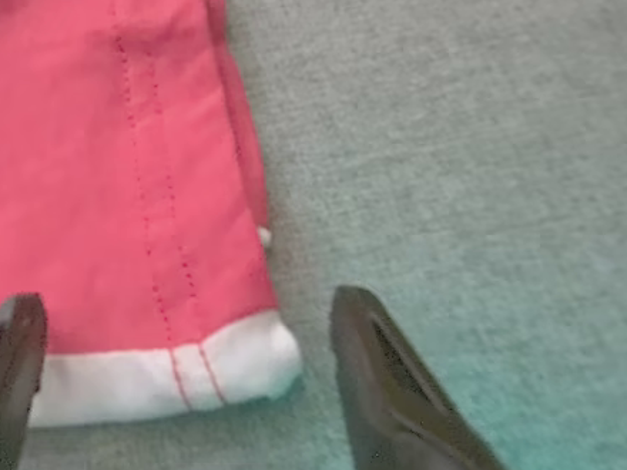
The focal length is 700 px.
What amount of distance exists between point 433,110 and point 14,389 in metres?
0.089

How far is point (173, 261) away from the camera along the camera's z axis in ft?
0.363

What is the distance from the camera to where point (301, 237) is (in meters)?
0.120

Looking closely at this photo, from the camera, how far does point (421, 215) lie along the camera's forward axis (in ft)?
0.403

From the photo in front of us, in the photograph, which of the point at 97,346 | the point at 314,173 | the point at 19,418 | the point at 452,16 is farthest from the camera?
the point at 452,16

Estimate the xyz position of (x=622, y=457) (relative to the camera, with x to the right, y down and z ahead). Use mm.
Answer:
(41, 30, 103)

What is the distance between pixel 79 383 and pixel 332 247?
0.047m

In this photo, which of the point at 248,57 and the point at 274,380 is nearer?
the point at 274,380

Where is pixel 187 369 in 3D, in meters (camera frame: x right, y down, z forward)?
(-0.019, 0.020, 0.103)

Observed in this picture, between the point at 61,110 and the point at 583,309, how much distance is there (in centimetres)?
9.5

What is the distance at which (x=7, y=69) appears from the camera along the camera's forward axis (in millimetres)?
133

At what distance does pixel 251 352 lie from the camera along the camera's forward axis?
0.341ft

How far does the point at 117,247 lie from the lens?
113 mm

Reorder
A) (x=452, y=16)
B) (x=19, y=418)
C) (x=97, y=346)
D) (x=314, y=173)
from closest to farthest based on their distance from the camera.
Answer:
1. (x=19, y=418)
2. (x=97, y=346)
3. (x=314, y=173)
4. (x=452, y=16)

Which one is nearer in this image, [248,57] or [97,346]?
[97,346]

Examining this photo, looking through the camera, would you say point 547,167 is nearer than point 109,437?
No

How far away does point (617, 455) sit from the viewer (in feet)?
0.337

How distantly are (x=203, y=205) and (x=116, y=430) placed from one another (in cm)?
3.9

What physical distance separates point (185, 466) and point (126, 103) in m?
0.067

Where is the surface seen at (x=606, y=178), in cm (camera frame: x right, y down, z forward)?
(4.7, -0.9, 12.7)

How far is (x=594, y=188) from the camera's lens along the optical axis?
0.126 m

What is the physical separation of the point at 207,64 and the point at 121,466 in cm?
7.4

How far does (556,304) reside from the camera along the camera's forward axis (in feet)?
0.376
